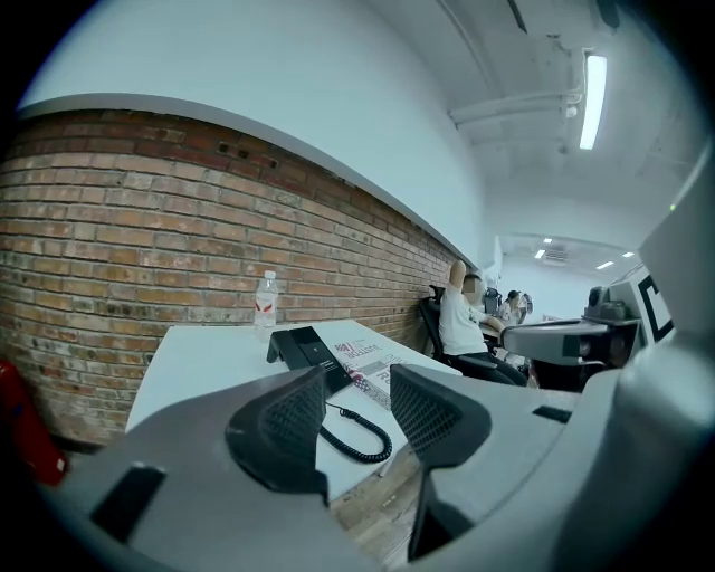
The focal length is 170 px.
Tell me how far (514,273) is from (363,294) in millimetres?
5982

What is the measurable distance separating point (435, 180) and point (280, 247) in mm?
1161

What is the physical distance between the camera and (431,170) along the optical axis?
1027 mm

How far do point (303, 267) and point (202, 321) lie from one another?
0.45 m

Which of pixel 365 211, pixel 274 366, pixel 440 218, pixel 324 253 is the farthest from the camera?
pixel 440 218

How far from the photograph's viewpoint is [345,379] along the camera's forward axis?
0.36 meters

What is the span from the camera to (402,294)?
4.094 ft

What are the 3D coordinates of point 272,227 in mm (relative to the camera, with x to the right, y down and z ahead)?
(-334, -224, 590)

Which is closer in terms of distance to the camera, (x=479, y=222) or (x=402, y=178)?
(x=402, y=178)

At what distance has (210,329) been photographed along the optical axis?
18.44 inches

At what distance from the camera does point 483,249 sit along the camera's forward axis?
2.46 m

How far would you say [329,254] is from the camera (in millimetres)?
780

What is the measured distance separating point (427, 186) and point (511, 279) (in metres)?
5.59

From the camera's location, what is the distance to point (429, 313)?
51.30 inches

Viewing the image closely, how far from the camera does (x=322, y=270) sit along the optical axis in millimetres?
772

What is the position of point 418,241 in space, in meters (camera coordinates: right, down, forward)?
(0.470, -0.348, 1.282)

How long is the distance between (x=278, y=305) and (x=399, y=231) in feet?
2.86

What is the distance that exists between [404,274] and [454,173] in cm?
114.0

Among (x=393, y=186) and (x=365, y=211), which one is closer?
(x=393, y=186)

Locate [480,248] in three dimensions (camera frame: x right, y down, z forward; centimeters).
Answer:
(199.7, -60.8, 240.0)

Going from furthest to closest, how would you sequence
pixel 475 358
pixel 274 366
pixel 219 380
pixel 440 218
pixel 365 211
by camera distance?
pixel 440 218 > pixel 475 358 > pixel 365 211 > pixel 274 366 > pixel 219 380

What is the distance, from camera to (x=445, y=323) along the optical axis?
49.04 inches

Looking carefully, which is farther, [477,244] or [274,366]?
[477,244]
